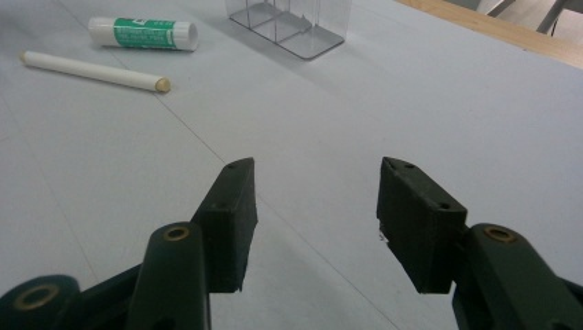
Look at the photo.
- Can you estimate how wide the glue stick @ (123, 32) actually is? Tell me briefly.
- 2.4 cm, roughly.
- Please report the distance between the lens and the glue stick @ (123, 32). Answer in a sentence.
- The depth is 27.2 cm.
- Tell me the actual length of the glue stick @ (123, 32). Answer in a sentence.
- My estimate is 9.8 cm.
